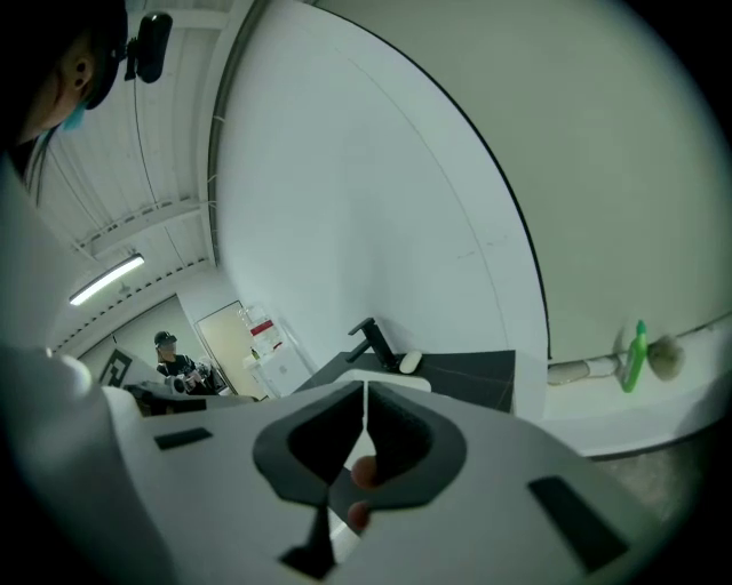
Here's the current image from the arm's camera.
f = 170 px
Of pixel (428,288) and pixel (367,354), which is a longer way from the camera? pixel (367,354)
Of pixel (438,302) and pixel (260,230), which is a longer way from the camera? pixel (260,230)
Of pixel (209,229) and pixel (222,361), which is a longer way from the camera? pixel (222,361)
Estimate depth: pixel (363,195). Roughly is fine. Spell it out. forty-three centimetres
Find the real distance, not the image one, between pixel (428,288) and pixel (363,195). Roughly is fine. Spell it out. thirty centimetres
